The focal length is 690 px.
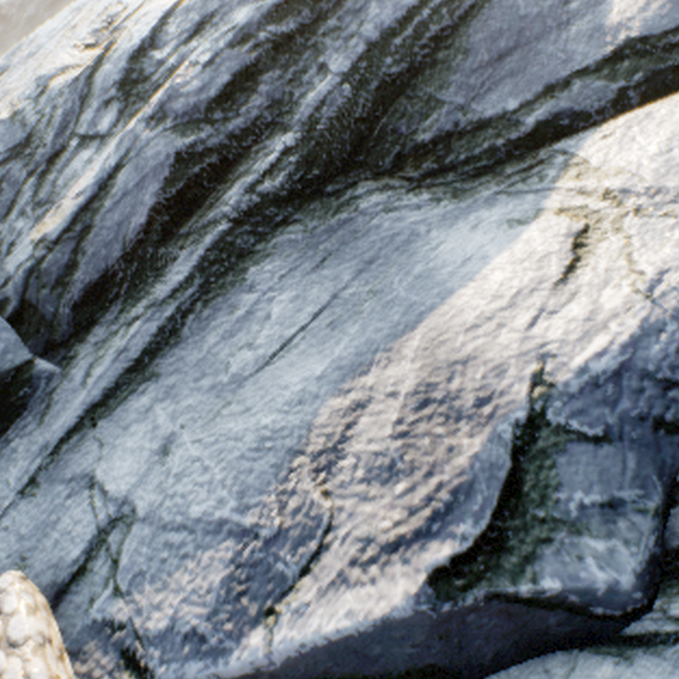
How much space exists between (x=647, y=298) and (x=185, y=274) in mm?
5119

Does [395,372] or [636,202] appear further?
[636,202]

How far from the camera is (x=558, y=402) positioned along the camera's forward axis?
5.56 m

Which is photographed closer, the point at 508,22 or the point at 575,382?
the point at 575,382

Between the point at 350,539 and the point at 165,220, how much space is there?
5174mm

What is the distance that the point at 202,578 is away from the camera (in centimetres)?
576

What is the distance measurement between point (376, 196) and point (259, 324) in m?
2.27

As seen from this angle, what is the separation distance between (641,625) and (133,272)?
6.69m

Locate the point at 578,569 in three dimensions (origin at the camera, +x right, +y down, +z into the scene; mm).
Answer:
(1548, 1487, 4773)

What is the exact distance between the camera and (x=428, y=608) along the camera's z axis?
487cm

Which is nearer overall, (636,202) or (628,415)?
(628,415)

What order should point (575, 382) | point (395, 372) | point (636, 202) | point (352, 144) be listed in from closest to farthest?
point (575, 382), point (395, 372), point (636, 202), point (352, 144)

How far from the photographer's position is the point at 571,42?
8.93 meters

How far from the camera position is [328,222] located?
28.2 ft

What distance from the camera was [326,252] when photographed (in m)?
8.18

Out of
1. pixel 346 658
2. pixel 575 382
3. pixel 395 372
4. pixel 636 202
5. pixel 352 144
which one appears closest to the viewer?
pixel 346 658

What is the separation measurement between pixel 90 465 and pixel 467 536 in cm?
432

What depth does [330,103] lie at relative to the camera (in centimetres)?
917

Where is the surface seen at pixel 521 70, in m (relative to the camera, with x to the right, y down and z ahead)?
(2.35, -3.53, 9.00)

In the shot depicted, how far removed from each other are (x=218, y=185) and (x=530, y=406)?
209 inches

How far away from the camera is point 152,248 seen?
879 cm

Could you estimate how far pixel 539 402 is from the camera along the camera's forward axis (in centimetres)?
556

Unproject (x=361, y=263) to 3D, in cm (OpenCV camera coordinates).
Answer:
(23, -88, 782)
